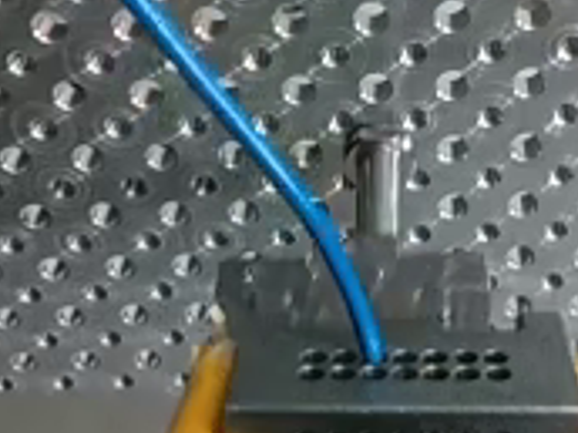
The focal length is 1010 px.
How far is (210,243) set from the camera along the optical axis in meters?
0.304

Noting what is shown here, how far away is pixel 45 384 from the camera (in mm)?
348

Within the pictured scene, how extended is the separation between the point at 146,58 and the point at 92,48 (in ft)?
0.045

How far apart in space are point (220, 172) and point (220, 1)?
0.052m

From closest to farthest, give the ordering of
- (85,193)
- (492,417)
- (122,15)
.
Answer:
(492,417)
(122,15)
(85,193)

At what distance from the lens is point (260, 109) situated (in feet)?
0.892

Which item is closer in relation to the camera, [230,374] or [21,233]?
[230,374]

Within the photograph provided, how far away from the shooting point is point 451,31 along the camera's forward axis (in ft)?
0.830

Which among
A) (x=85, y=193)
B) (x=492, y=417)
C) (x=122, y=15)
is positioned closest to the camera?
(x=492, y=417)

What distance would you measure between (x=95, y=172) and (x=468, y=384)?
0.630ft

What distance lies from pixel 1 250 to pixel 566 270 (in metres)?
0.169

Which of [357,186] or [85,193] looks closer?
[357,186]

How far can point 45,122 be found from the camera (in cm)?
28.5

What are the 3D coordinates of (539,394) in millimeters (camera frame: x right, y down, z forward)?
(29, 20, 113)

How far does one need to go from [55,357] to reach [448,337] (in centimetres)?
23.8

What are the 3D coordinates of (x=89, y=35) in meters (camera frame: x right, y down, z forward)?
(-0.050, -0.046, 0.263)

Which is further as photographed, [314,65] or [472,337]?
[314,65]

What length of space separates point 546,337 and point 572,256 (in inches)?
7.12

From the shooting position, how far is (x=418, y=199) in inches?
11.28

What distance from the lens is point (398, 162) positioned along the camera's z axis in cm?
26.8

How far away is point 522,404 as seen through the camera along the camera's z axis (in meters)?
0.112

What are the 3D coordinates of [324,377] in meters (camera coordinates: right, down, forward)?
(0.004, 0.019, 0.119)

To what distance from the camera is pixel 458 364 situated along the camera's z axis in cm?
12.0
